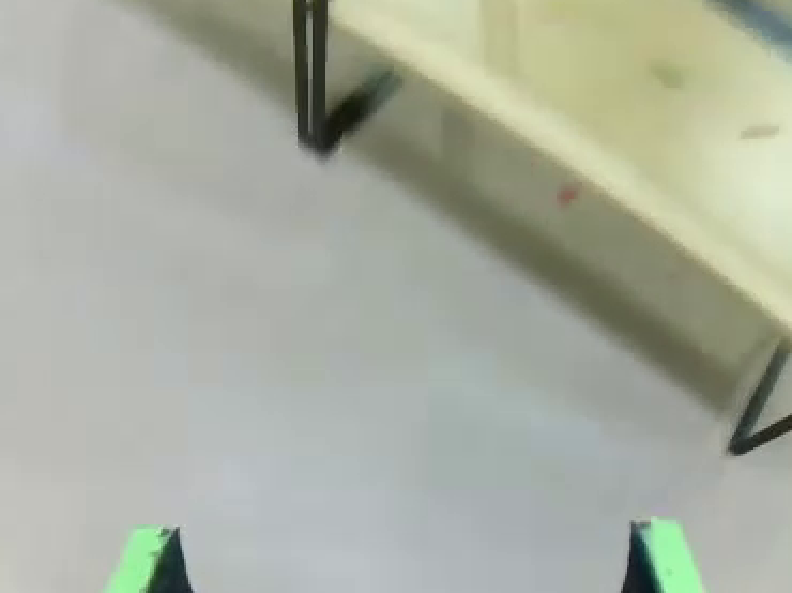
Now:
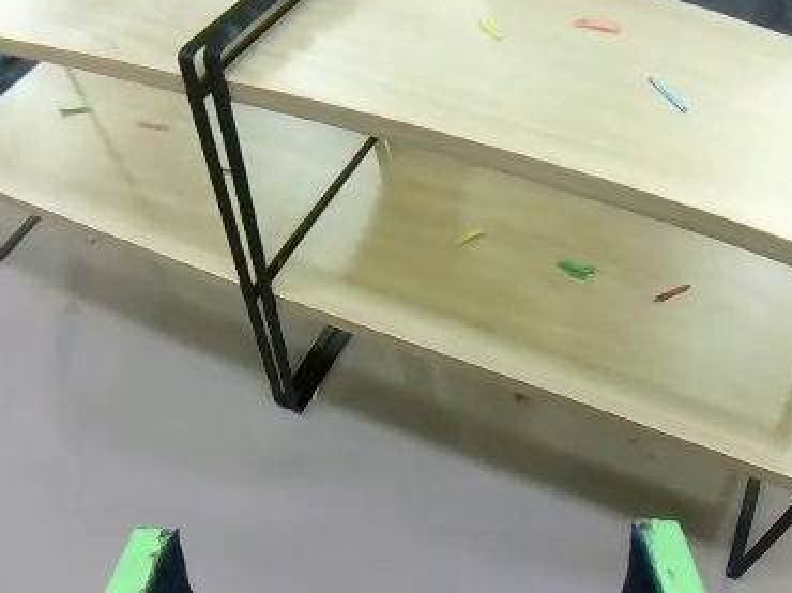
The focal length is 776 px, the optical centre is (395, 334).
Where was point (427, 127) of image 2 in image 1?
out of view
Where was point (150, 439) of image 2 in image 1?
[156, 156]
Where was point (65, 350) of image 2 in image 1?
[84, 49]
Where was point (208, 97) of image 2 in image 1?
out of view
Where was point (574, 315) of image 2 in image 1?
[652, 124]
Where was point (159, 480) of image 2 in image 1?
[155, 201]
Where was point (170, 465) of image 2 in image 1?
[170, 187]
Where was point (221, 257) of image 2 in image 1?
out of view
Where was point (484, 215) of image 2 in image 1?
out of view
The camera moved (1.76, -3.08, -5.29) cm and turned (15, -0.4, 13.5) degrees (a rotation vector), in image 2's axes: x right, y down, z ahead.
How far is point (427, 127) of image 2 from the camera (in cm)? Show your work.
Same point in image 1: out of view, so can't triangulate
Depth ≈ 37.0 cm
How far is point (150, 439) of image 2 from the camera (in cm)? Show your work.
Same point in image 1: (156, 156)
Lens distortion: too large to triangulate
Depth ≈ 65.9 cm
